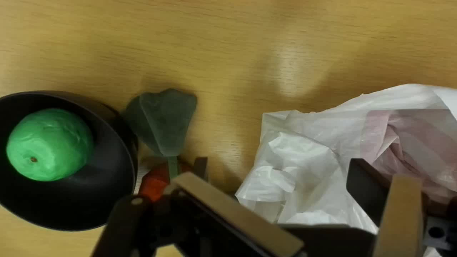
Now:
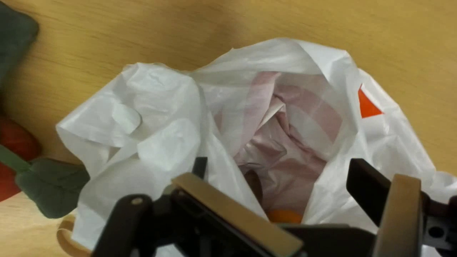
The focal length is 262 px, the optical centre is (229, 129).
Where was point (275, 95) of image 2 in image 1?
[388, 128]
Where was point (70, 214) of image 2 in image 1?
hidden
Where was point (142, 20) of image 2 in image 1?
[268, 81]
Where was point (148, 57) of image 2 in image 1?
[273, 108]
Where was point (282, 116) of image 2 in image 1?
[396, 146]
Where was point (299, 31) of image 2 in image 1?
[413, 64]
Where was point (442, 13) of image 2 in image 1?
out of view
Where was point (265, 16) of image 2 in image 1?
[376, 58]
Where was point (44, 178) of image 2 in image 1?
hidden
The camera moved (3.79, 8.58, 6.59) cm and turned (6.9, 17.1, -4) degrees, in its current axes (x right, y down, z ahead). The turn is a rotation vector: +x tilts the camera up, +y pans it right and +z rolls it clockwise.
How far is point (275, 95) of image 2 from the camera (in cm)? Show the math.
Same point in image 1: (388, 128)
Lens distortion: small
Corrected for the turn = (388, 128) rotated by (-6.9, -17.1, 4) degrees = (295, 165)
Parallax in y = 165 - 95 = 70 px
Pixels from centre = 165 - 129 = 36 px
Depth = (focal length * move down - pixels from centre * move ahead) / parallax = (262 * 8.58 - 36 * 6.59) / 70 = (2247.96 - 237.24) / 70 = 2010.72 / 70 = 28.7 cm
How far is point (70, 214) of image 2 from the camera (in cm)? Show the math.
Same point in image 1: hidden, so can't triangulate
Depth by eye ~ 28.6 cm
